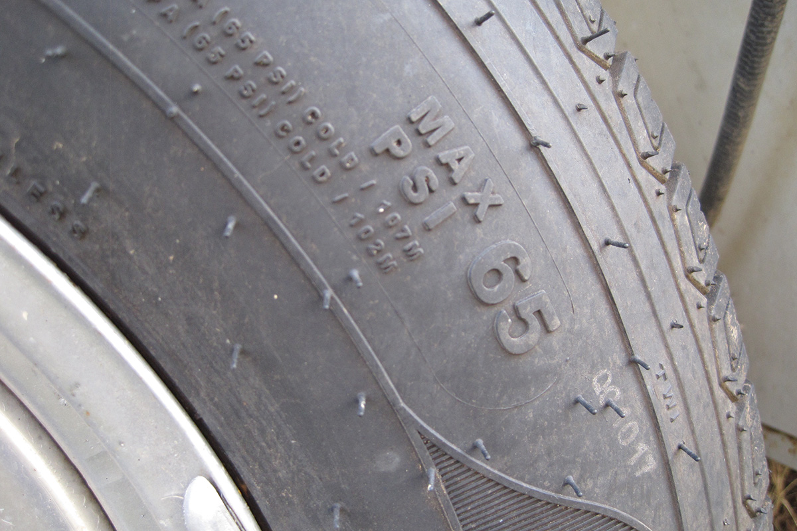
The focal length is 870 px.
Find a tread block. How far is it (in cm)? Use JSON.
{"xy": [641, 117], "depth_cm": 22.5}
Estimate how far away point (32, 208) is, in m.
0.194
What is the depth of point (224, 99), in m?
0.188
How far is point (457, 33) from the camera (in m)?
0.199
